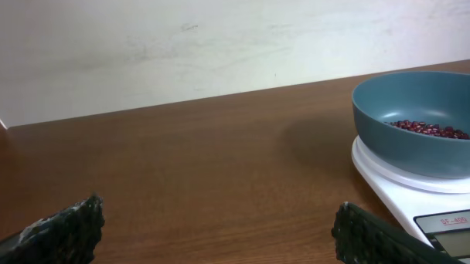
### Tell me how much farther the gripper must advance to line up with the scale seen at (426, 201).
12.8 centimeters.

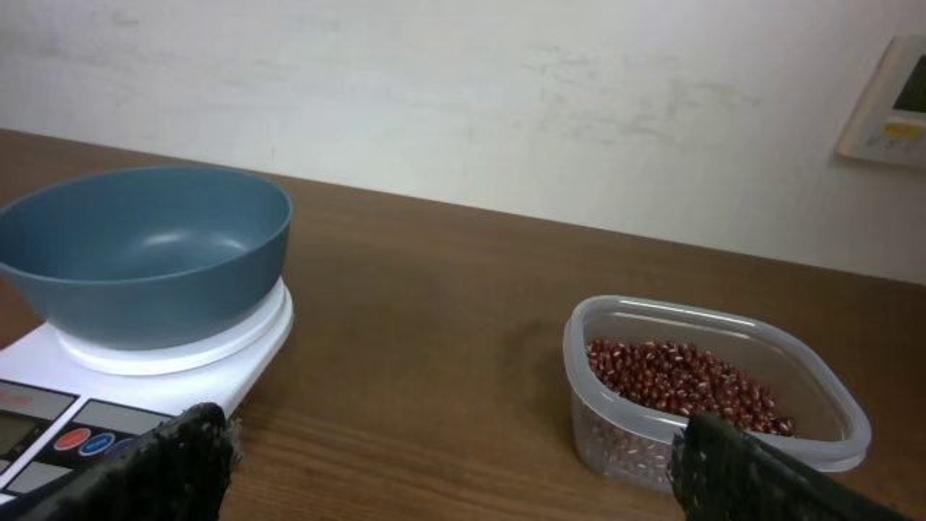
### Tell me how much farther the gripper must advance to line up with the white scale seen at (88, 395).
14.1 centimeters.

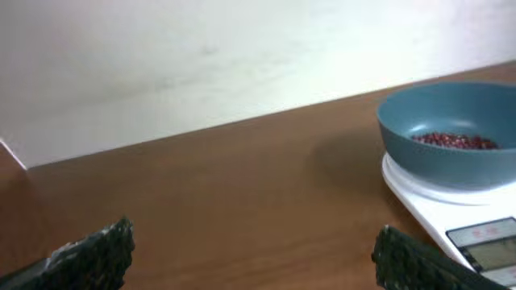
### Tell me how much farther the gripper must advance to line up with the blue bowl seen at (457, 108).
26.6 centimeters.

